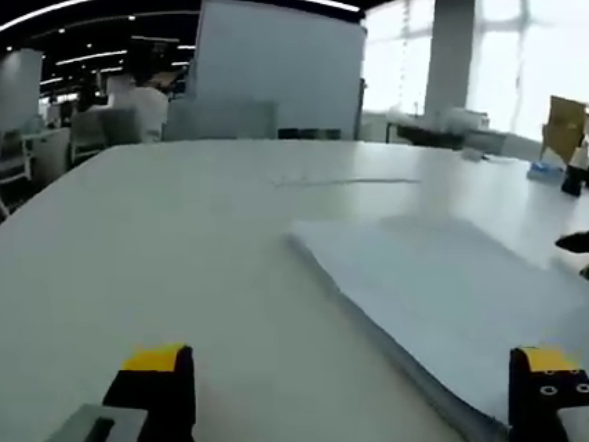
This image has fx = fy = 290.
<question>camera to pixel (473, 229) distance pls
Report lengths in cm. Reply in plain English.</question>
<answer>Roughly 31.9 cm from the viewpoint.</answer>
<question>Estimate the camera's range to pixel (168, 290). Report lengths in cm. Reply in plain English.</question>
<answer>Its depth is about 19.8 cm.</answer>
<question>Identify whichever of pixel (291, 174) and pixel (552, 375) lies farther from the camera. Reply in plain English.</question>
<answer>Pixel (291, 174) is the farther one.</answer>
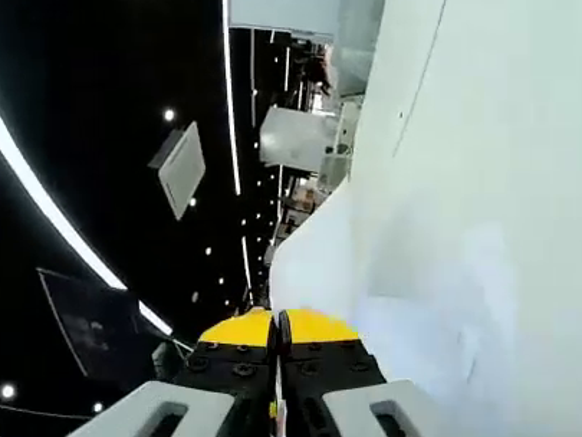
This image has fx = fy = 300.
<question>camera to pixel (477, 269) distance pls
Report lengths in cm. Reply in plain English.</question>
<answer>Roughly 14.1 cm from the viewpoint.</answer>
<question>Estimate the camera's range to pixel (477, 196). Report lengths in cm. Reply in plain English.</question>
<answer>Its depth is about 15.6 cm.</answer>
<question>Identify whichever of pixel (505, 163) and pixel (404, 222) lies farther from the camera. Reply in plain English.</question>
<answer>Pixel (404, 222) is the farther one.</answer>
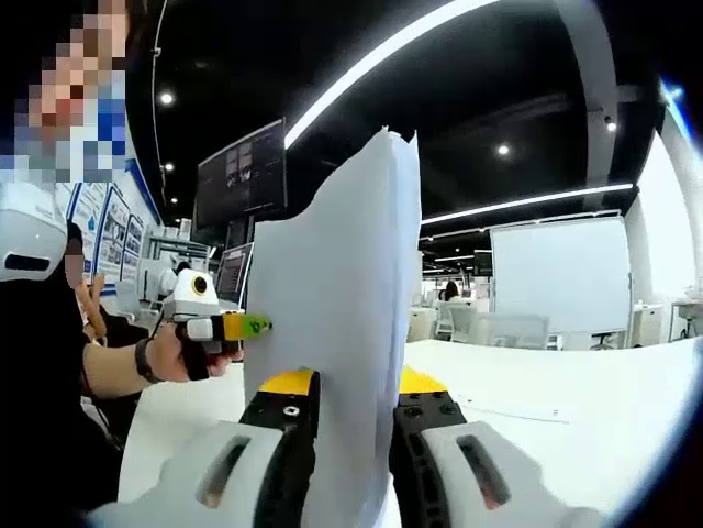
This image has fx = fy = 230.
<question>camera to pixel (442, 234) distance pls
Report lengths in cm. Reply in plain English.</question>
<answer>Roughly 511.0 cm from the viewpoint.</answer>
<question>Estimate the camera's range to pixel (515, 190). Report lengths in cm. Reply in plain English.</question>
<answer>Its depth is about 319.1 cm.</answer>
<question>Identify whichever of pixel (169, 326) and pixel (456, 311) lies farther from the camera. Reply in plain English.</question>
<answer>Pixel (456, 311) is the farther one.</answer>
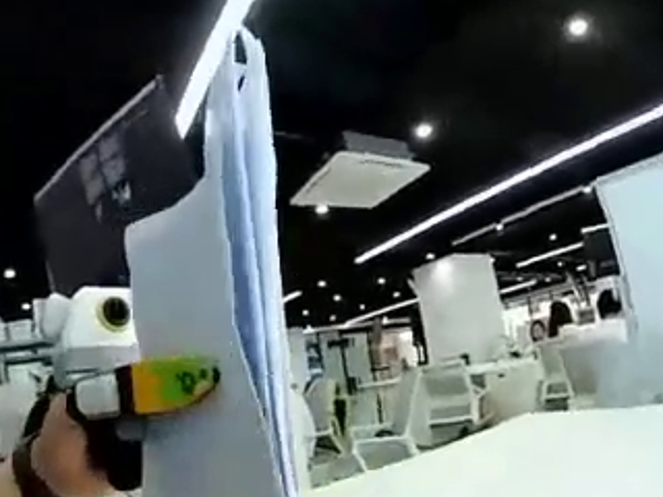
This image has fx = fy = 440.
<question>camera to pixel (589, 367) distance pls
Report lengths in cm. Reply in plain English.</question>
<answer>Roughly 184.7 cm from the viewpoint.</answer>
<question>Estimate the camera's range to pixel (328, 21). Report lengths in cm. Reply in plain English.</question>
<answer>Its depth is about 247.1 cm.</answer>
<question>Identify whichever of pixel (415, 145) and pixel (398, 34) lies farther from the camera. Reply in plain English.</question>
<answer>Pixel (415, 145) is the farther one.</answer>
